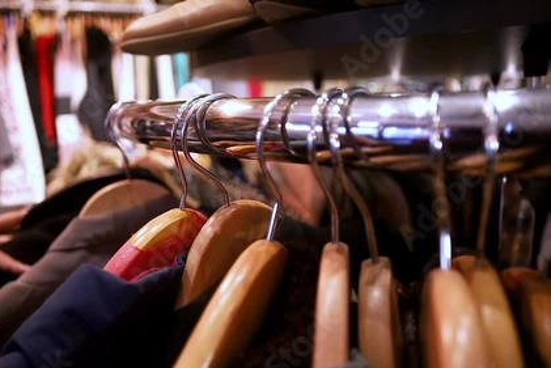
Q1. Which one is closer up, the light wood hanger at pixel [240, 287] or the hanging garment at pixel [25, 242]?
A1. The light wood hanger

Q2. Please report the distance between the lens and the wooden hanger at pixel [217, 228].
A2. 59.6 centimetres

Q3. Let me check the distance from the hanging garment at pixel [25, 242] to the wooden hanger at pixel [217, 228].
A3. 31.9 centimetres

